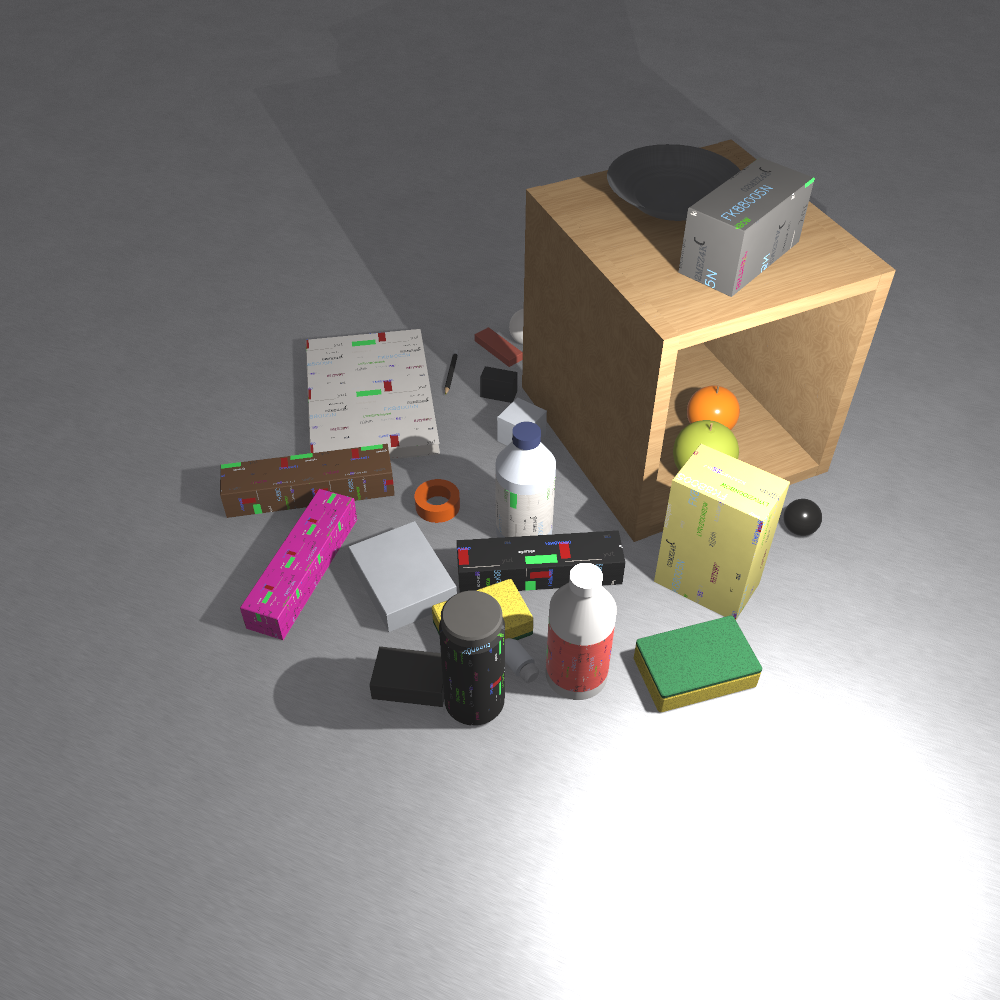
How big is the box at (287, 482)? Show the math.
Physical size ≈ 19.6 cm
Edge pixels: (220, 491), (391, 469)
Size in pixels = √((391 - 220)² + (491 - 469)²) = 172 px
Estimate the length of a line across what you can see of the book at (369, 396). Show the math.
Physical size ≈ 15.6 cm
Edge pixels: (308, 403), (430, 391)
Size in pixels = √((430 - 308)² + (403 - 391)²) = 123 px
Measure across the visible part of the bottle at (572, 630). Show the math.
Physical size ≈ 6.1 cm
Edge pixels: (548, 629), (613, 633)
Size in pixels = √((613 - 548)² + (633 - 629)²) = 65 px
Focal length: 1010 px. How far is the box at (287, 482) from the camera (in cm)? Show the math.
Depth = focal length × physical size / size in pixels = 1010 × 19.6 / 172 = 115.1 cm
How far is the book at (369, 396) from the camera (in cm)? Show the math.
Depth = focal length × physical size / size in pixels = 1010 × 15.6 / 123 = 128.1 cm
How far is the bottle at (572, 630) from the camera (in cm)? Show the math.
Depth = focal length × physical size / size in pixels = 1010 × 6.1 / 65 = 94.8 cm
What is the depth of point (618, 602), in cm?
110.3
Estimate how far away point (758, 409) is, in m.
1.29
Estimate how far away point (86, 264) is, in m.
1.54
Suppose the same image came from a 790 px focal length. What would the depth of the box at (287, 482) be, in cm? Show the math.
Depth = focal length × physical size / size in pixels = 790 × 19.6 / 172 = 90.0 cm
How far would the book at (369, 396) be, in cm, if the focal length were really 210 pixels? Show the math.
Depth = focal length × physical size / size in pixels = 210 × 15.6 / 123 = 26.6 cm
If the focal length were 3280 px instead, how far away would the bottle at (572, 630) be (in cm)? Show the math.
Depth = focal length × physical size / size in pixels = 3280 × 6.1 / 65 = 307.8 cm
